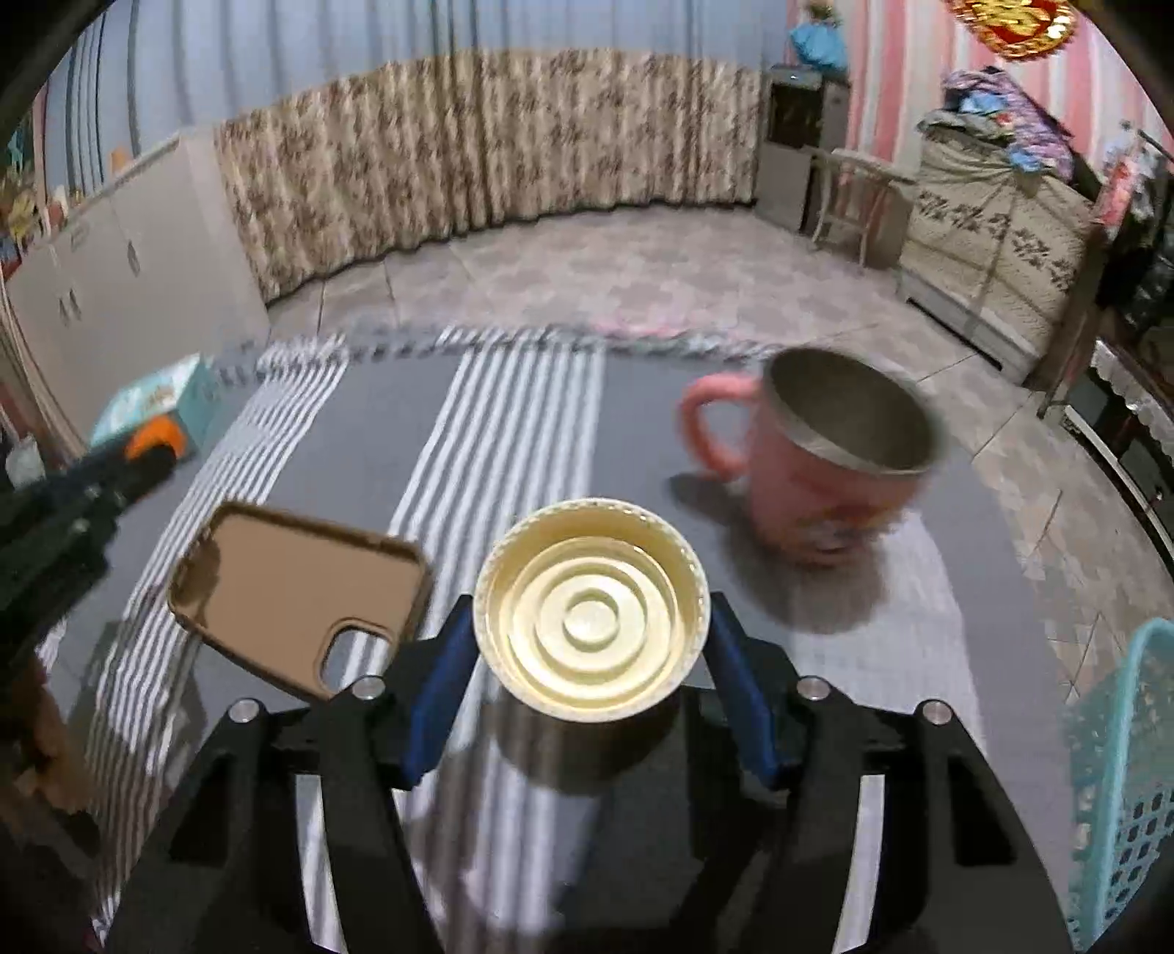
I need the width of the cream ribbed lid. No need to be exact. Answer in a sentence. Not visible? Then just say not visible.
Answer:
The span of the cream ribbed lid from edge to edge is 58 mm.
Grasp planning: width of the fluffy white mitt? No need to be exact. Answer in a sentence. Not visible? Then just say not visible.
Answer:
not visible
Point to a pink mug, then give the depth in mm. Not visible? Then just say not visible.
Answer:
830,478, 132 mm
